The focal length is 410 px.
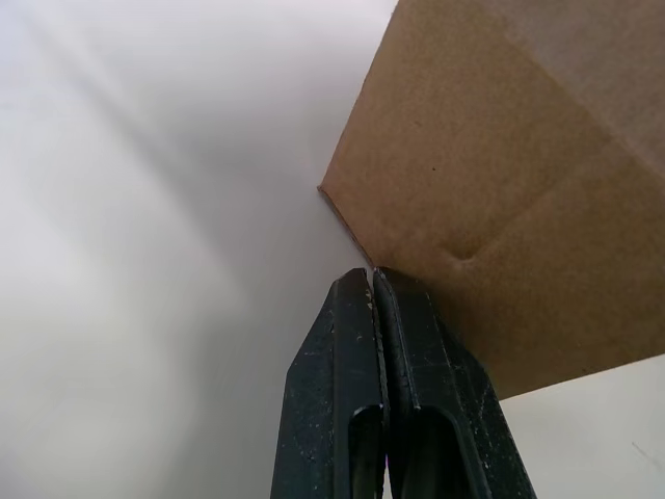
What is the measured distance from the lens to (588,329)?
6.3 cm

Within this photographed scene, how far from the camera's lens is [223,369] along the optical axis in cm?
8.5

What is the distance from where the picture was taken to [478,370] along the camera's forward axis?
6.2 cm

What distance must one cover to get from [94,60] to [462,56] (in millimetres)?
108

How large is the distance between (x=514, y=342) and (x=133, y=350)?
0.07 meters

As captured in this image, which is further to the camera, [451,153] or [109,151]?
[109,151]

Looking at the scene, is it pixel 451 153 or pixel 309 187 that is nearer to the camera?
pixel 451 153

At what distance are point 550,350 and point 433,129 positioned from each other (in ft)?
0.14

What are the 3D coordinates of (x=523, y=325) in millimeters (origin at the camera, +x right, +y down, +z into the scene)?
(34, 14, 72)

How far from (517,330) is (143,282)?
0.253ft

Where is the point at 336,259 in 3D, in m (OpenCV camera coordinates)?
(0.001, 0.003, 0.107)

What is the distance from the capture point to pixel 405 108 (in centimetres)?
7.4

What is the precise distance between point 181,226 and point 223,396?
0.04m

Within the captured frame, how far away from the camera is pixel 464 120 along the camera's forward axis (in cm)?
6.7

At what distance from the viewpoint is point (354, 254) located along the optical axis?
109 mm

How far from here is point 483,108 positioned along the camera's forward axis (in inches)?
2.53

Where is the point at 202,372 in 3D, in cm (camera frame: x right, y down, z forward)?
(-2.6, 2.6, 8.4)

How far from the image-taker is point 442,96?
0.07m

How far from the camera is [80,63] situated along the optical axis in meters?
0.12

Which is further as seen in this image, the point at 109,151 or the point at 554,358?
the point at 109,151

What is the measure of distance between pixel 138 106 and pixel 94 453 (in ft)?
0.29
